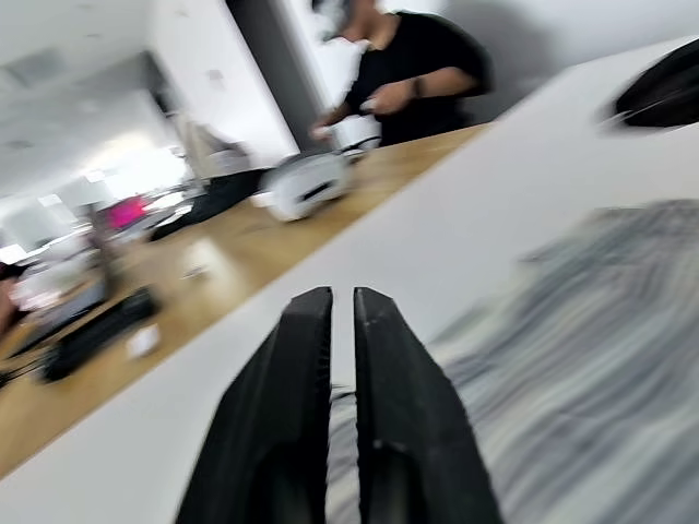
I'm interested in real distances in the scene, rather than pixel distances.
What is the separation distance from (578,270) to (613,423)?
5.15 inches

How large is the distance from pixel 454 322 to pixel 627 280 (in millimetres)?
119

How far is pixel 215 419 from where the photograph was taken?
58 millimetres

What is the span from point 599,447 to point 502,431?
4.3 centimetres

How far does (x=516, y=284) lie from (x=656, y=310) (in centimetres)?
8.9

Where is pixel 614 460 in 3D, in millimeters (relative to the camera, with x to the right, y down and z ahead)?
(120, 82, 150)

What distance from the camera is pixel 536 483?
157mm

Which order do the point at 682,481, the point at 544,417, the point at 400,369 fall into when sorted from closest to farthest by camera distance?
1. the point at 400,369
2. the point at 682,481
3. the point at 544,417

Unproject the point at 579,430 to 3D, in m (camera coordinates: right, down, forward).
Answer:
(0.114, 0.075, 0.166)

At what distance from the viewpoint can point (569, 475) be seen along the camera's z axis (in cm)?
15.3

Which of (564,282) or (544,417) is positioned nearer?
(544,417)

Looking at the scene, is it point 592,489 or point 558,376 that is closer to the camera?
point 592,489

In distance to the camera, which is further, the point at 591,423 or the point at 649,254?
the point at 649,254

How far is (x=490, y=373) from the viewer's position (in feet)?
0.707

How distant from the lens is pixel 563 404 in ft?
0.593

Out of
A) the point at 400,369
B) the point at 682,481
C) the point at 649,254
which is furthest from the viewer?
the point at 649,254

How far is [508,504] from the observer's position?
0.154m

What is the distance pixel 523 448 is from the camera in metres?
0.171

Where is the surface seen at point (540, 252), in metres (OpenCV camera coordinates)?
(0.166, -0.026, 0.293)

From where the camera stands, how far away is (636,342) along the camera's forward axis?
19.0 centimetres

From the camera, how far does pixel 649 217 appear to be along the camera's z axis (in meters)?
0.268

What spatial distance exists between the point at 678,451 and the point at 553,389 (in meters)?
0.057
